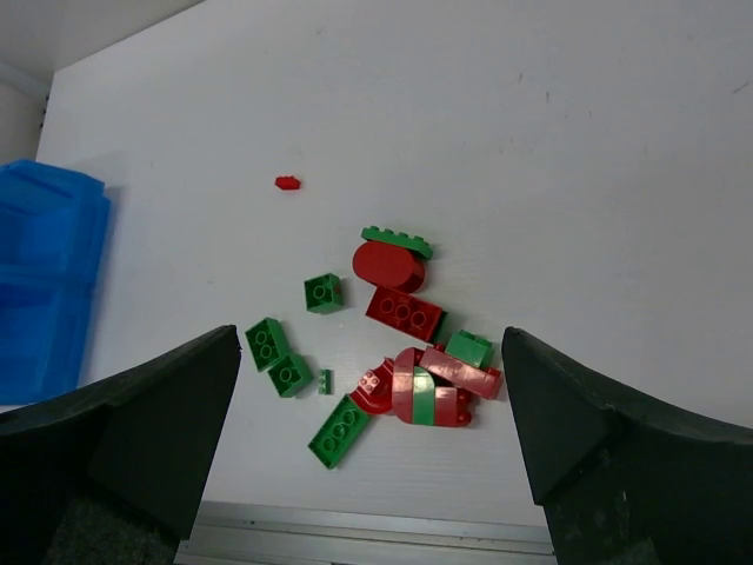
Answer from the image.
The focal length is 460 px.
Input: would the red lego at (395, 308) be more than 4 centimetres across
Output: no
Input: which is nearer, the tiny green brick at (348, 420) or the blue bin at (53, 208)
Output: The tiny green brick is nearer.
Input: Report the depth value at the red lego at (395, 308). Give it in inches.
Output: About 15.7 inches from the camera.
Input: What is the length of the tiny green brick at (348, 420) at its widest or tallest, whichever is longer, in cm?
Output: My estimate is 6.2 centimetres.
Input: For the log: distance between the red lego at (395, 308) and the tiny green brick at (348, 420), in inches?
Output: ~4.6 inches
